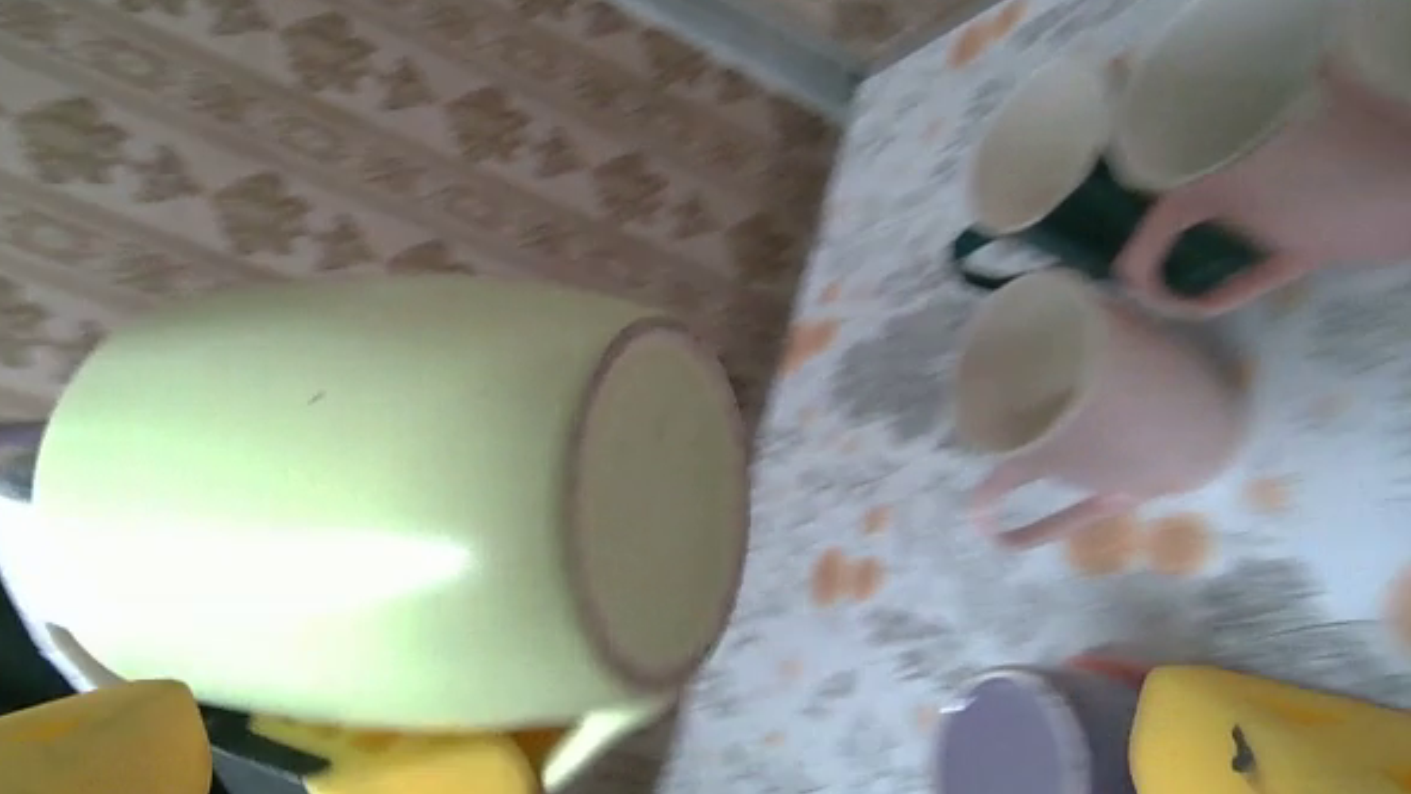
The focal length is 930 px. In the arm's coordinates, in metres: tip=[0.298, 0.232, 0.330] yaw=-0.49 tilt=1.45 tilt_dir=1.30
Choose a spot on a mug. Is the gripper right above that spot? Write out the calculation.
Mug: pixel (342, 497)
Going straight down, the gripper lands: right of the picture
Offset right in the picture ≈ -0.028 m
Offset up in the picture ≈ 0.038 m
Picture right, in the arm's axes = (cos(yaw), sin(yaw)) = (cos(-0.49), sin(-0.49)) = (0.882, -0.471)
Picture up, in the arm's axes = (-sin(yaw), cos(yaw)) = (0.471, 0.882)
Move = offset right × picture right + offset up × picture up = -0.028 × (0.882, -0.471) + 0.038 × (0.471, 0.882) = (-0.007, 0.047) m
New position = tip + move = (0.298, 0.232) + (-0.007, 0.047) = (0.291, 0.279) m
Length of the move = √((-0.007)² + 0.047²) = 0.048 m
Lined up (within 0.02 m)? 0.048 ≥ 0.02, so no
